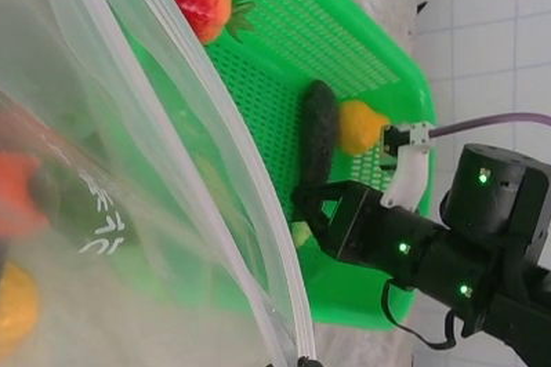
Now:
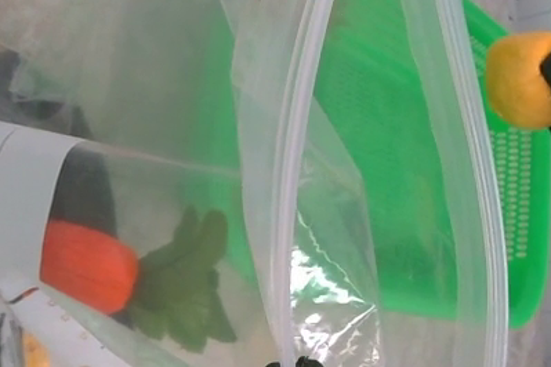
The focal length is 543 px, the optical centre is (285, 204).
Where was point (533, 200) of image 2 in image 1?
hidden
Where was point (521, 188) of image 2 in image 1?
hidden
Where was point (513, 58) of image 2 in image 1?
moved
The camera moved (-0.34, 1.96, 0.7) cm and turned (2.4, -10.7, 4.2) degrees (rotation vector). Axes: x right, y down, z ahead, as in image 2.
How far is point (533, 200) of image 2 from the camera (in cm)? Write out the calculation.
In image 1: hidden, so can't triangulate
Depth: about 51.7 cm
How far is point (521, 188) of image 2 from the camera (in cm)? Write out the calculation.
In image 1: hidden, so can't triangulate
Depth: about 52.5 cm
